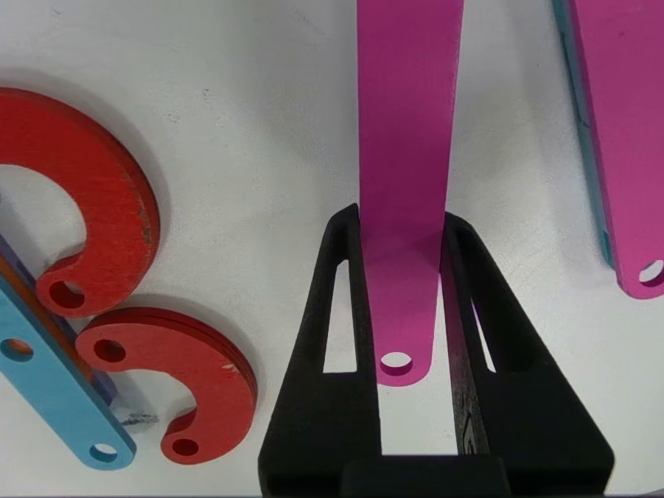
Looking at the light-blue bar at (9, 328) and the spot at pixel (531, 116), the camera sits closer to the spot at pixel (531, 116).
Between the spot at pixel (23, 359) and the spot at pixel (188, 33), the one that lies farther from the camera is the spot at pixel (23, 359).
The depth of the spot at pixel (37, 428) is 18.6cm.
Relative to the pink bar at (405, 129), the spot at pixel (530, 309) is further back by 5.7cm.
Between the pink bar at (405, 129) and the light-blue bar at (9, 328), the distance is 13.0cm.
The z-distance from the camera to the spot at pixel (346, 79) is 12.1cm.
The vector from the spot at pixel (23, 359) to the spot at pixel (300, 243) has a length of 9.4cm.
